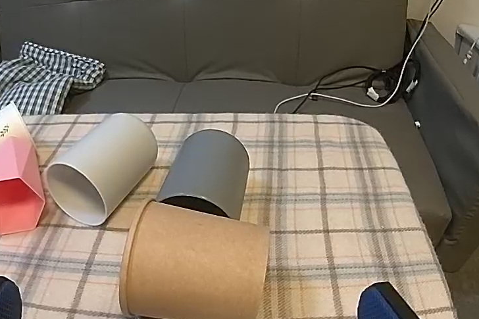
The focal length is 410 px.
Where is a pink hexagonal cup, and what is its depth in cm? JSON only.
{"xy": [13, 193], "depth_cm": 34.8}
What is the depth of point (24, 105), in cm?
87.4
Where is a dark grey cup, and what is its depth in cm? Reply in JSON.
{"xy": [207, 173], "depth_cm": 31.7}
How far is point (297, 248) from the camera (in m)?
0.33
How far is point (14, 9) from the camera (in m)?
1.04
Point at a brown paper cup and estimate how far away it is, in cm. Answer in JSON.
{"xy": [195, 264], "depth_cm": 23.8}
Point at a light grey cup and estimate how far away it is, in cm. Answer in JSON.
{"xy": [102, 166], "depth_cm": 34.1}
